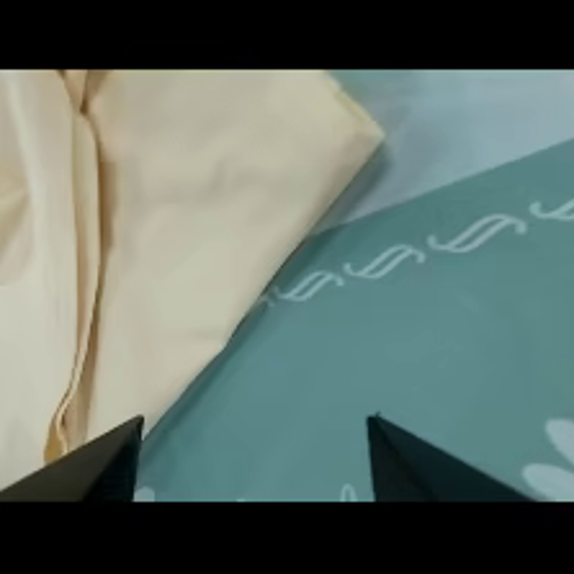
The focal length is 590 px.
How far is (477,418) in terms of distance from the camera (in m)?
0.23

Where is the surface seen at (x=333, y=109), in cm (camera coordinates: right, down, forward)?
(1.7, -6.8, 23.1)

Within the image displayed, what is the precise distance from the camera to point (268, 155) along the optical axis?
25.1 cm

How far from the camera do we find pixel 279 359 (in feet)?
0.90

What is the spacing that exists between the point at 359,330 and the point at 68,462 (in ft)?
0.45

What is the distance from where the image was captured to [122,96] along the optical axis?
286 mm

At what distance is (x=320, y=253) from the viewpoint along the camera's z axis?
25.2cm

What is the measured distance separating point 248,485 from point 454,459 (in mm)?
167

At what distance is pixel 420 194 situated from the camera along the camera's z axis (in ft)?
0.74

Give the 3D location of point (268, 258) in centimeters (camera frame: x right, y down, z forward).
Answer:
(-0.8, -1.2, 26.2)

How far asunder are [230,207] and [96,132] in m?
0.09

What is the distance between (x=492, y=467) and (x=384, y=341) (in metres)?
0.06

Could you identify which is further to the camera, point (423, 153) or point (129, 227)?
point (129, 227)

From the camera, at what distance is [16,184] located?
0.34m

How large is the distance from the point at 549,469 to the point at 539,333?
0.167ft

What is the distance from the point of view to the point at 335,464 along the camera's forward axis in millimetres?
271

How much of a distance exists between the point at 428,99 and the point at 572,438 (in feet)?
0.43

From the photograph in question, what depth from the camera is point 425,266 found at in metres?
0.23

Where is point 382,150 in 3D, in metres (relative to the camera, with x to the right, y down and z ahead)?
(0.036, -0.052, 0.229)

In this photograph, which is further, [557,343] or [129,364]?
[129,364]
